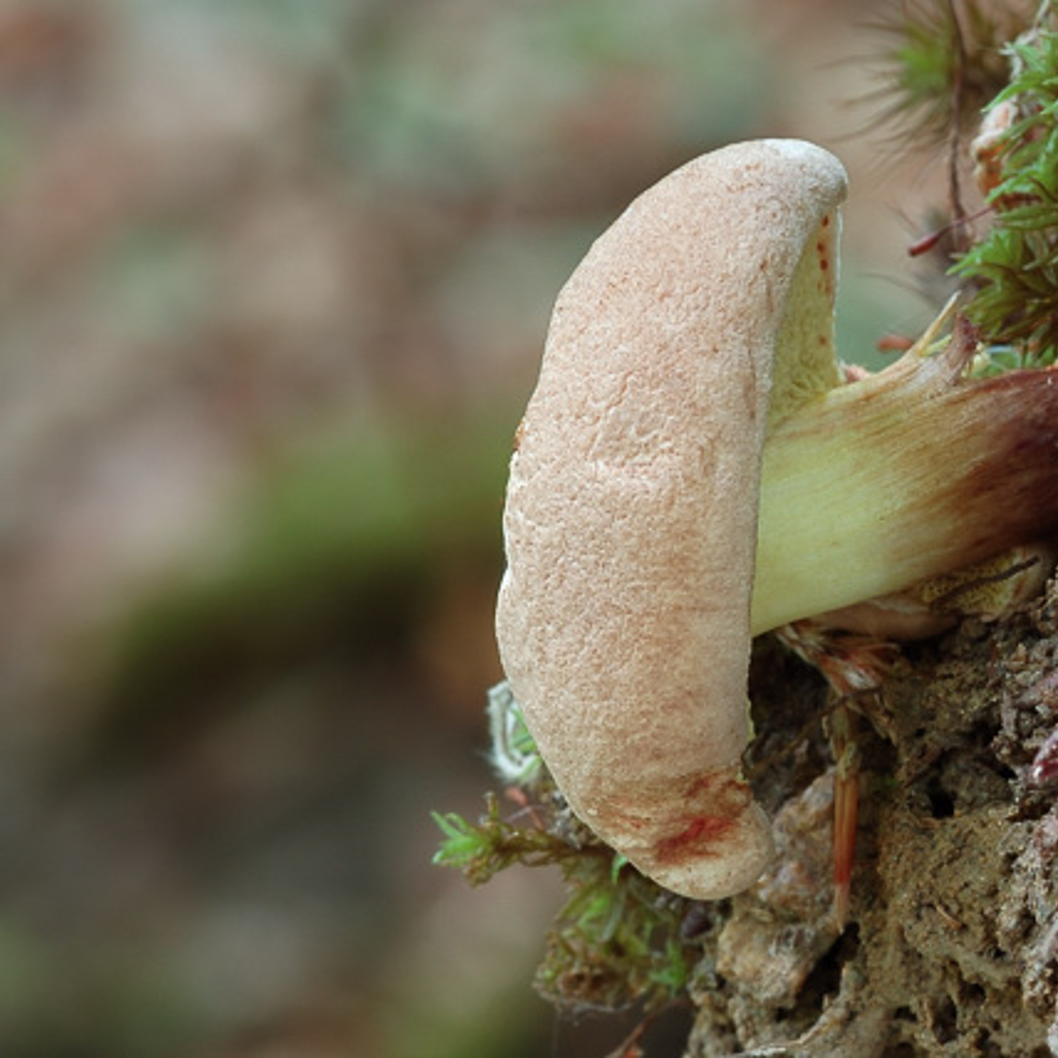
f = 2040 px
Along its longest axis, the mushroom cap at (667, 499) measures 5 centimeters.
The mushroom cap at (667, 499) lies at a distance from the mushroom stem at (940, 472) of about 3 centimeters.
